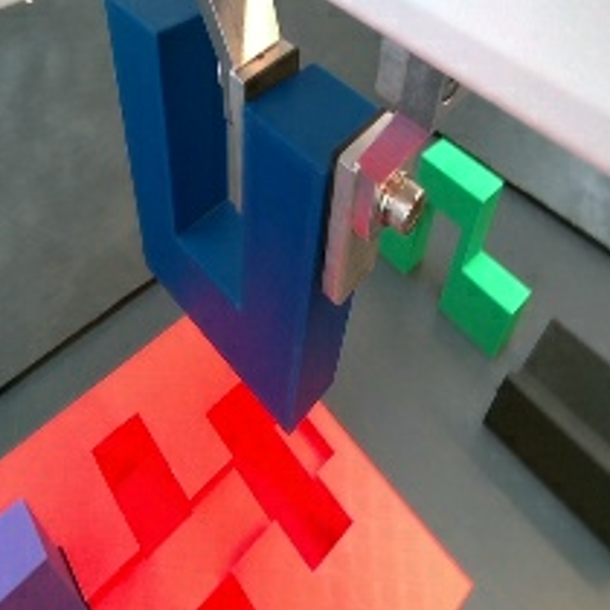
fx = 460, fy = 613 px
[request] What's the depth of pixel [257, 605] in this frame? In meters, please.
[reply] About 0.242 meters
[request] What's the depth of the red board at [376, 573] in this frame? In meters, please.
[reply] About 0.255 meters
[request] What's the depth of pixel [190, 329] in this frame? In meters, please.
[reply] About 0.336 meters
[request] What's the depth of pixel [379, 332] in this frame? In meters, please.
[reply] About 0.419 meters
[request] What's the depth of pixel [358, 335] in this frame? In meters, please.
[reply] About 0.415 meters
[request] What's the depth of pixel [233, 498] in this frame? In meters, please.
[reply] About 0.282 meters
